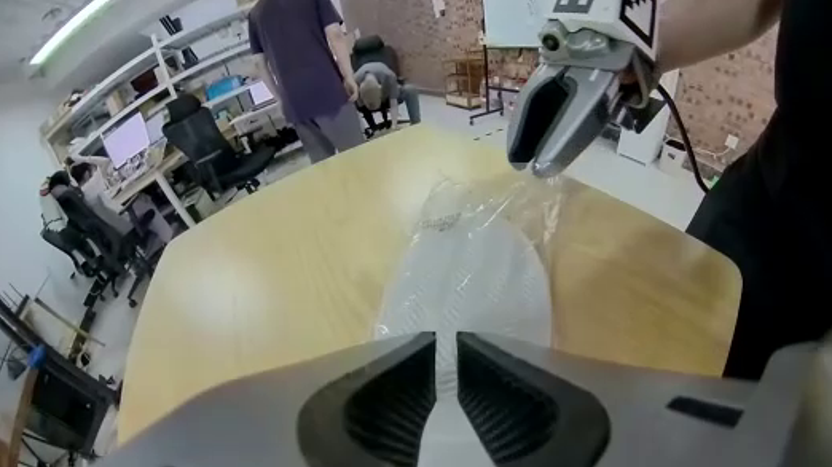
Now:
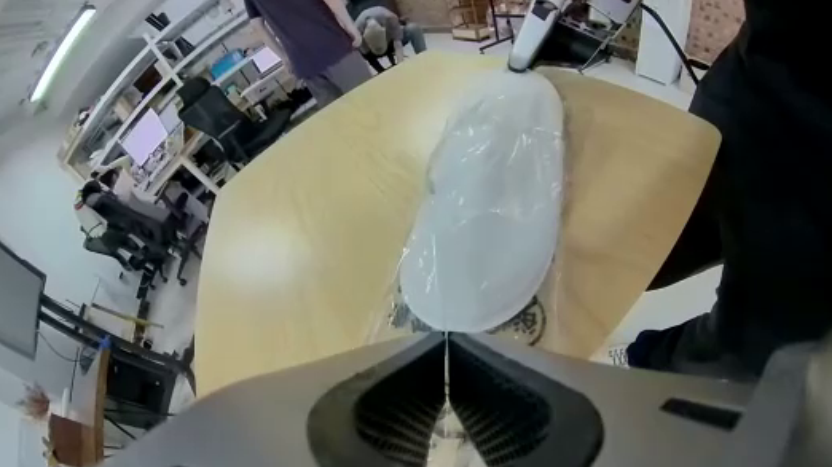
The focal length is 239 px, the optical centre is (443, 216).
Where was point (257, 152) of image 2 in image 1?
[233, 186]
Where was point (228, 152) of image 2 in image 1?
[204, 179]
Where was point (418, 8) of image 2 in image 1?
[417, 70]
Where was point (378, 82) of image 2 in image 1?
[359, 154]
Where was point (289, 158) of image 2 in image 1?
[242, 232]
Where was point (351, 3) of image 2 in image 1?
[355, 55]
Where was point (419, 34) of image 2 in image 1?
[415, 95]
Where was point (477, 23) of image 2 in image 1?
[470, 92]
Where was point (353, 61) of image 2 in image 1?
[346, 113]
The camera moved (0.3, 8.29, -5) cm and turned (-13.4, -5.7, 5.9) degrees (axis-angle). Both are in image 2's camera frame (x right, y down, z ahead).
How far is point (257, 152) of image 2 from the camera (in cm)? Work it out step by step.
Same point in image 1: (233, 186)
Lens distortion: too large to triangulate
Depth by eye ≈ 159.9 cm
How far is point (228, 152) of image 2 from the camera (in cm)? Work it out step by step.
Same point in image 1: (204, 179)
Lens distortion: too large to triangulate
Depth by eye ≈ 149.5 cm
